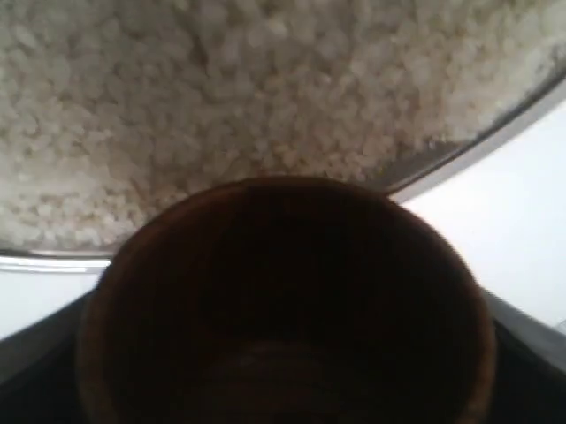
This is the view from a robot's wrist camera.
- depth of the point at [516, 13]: 9.3 centimetres.
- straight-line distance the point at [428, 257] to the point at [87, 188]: 8.3 centimetres.
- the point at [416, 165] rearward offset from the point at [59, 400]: 5.3 centimetres.
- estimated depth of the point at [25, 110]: 9.1 centimetres.
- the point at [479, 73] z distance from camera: 10.3 centimetres.
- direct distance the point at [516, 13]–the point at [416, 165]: 4.7 centimetres.
